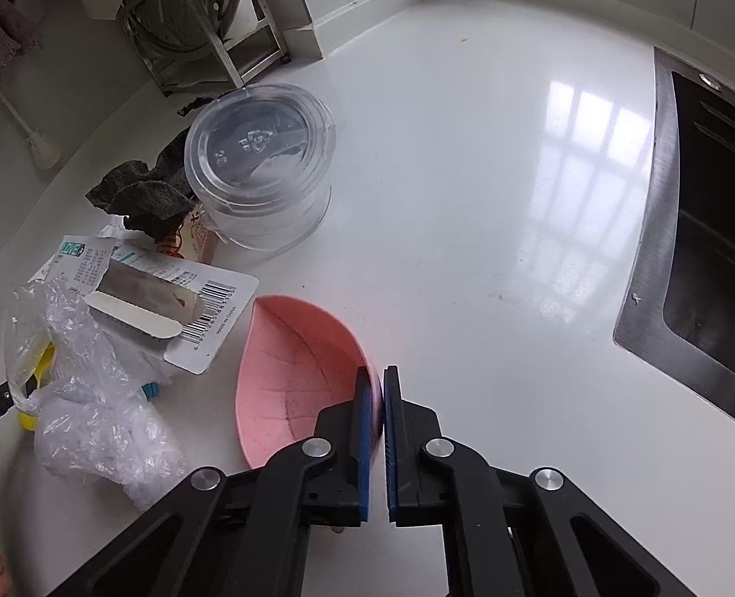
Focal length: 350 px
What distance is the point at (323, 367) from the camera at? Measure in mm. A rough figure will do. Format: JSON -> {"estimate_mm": 142}
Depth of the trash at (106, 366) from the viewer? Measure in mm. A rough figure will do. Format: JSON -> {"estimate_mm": 118}
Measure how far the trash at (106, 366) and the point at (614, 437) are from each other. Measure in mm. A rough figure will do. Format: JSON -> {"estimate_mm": 218}
